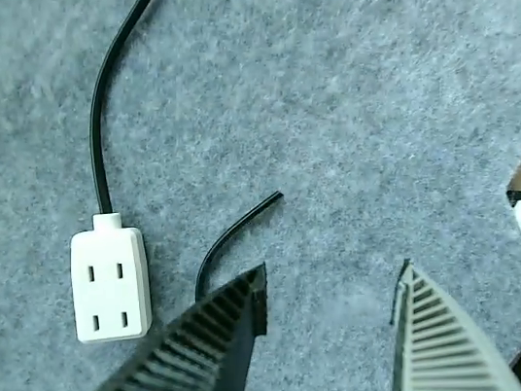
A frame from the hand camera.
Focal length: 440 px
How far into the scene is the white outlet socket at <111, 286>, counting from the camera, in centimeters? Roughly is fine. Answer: 19
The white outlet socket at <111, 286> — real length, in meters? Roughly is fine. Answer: 0.06
